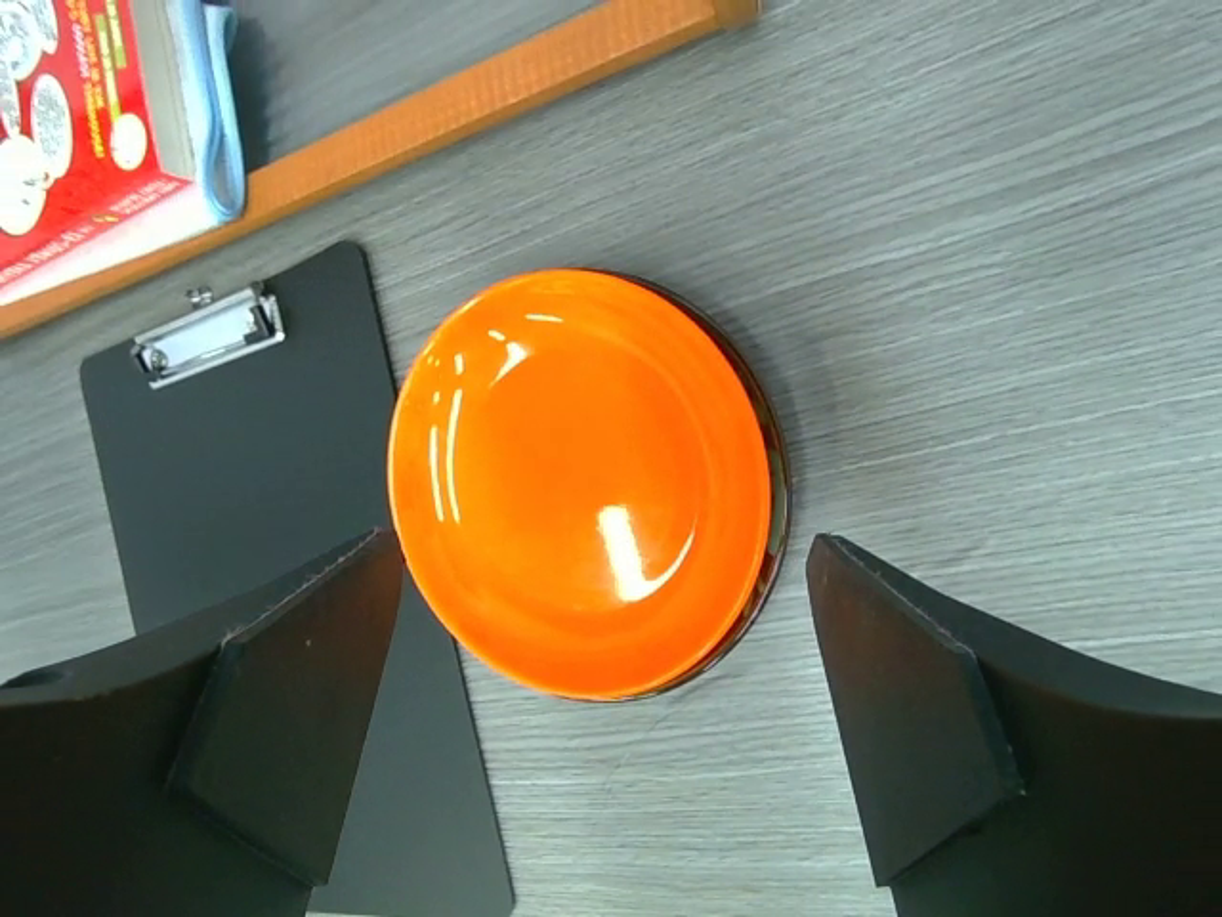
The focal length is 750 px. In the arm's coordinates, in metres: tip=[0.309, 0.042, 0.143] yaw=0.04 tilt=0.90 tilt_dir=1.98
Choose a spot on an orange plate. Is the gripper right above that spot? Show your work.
Orange plate: at (579, 472)
Where the gripper would land: (735, 499)
Gap right in the image ≈ -0.062 m
Gap up in the image ≈ 0.005 m
Image right, in the arm's axes = (cos(yaw), sin(yaw)) = (cos(0.04), sin(0.04)) = (0.999, 0.040)
Image up, in the arm's axes = (-sin(yaw), cos(yaw)) = (-0.040, 0.999)
Move = gap right * image right + gap up * image up = -0.062 * (0.999, 0.040) + 0.005 * (-0.040, 0.999) = (-0.062, 0.003) m
Target = tip + move = (0.309, 0.042) + (-0.062, 0.003) = (0.247, 0.045) m
Distance to move = sqrt((-0.062)^2 + 0.003^2) = 0.062 m
Lined up (within 0.02 m)? 0.062 >= 0.02, so no
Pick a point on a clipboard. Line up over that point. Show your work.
Clipboard: at (239, 421)
Where the gripper would land: (735, 499)
Gap right in the image ≈ -0.254 m
Gap up in the image ≈ 0.024 m
Image right, in the arm's axes = (cos(yaw), sin(yaw)) = (cos(0.04), sin(0.04)) = (0.999, 0.040)
Image up, in the arm's axes = (-sin(yaw), cos(yaw)) = (-0.040, 0.999)
Move = gap right * image right + gap up * image up = -0.254 * (0.999, 0.040) + 0.024 * (-0.040, 0.999) = (-0.255, 0.014) m
Target = tip + move = (0.309, 0.042) + (-0.255, 0.014) = (0.054, 0.056) m
Distance to move = sqrt((-0.255)^2 + 0.014^2) = 0.255 m
Lined up already (within 0.02 m)? 0.255 >= 0.02, so no
